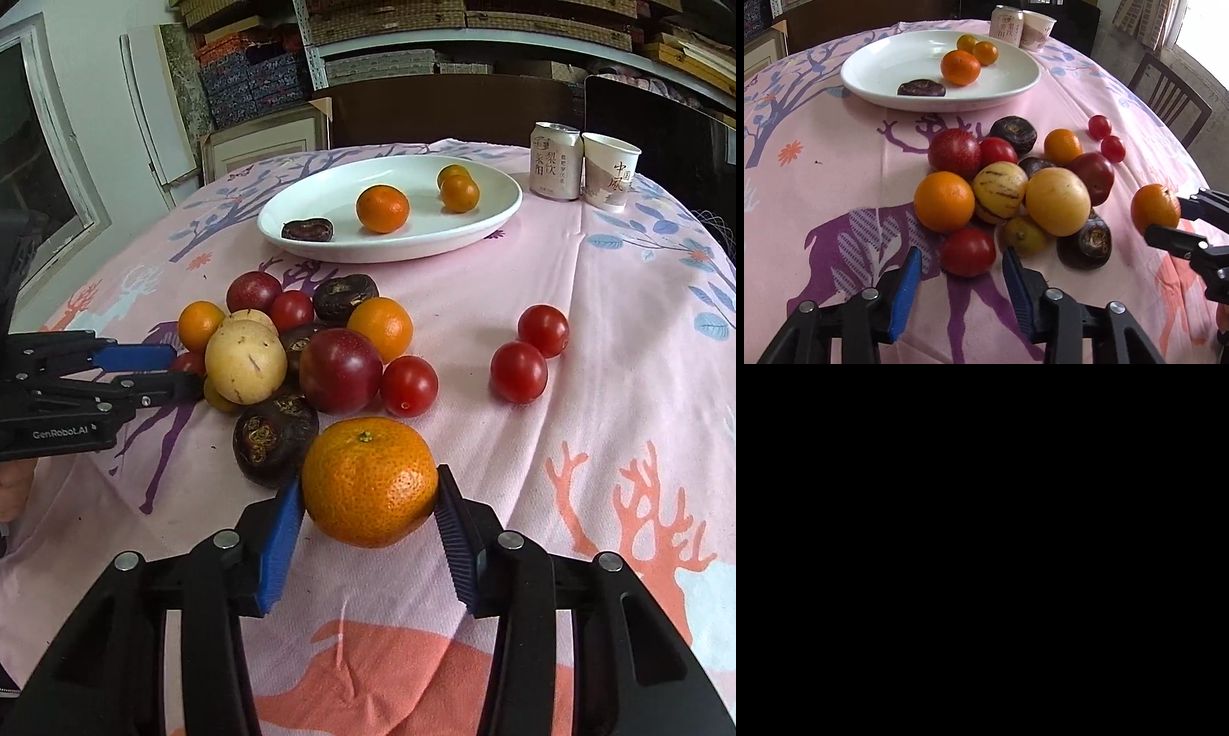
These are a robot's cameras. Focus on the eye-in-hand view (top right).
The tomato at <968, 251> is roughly 3.2 centimetres across.
